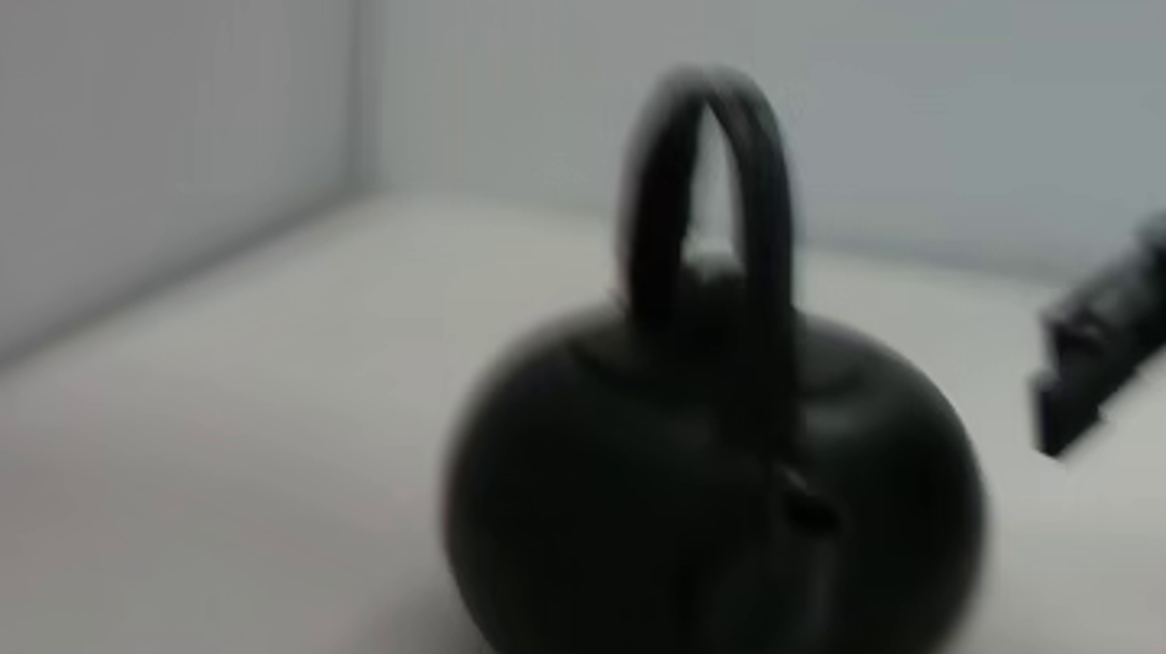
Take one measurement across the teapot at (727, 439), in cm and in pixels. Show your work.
Real span ≈ 11.4 cm
Edge pixels: (544, 330), (972, 585)
Span in the image = √((972 − 544)² + (585 − 330)²) = 498 px
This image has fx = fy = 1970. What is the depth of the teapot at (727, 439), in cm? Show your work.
Distance = focal length × real span ÷ span in the image = 1970 × 11.4 ÷ 498 = 45.1 cm
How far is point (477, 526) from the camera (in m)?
0.47
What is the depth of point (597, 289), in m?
0.82
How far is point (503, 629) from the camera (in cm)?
47.2
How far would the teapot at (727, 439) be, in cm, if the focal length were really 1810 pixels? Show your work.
Distance = focal length × real span ÷ span in the image = 1810 × 11.4 ÷ 498 = 41.4 cm
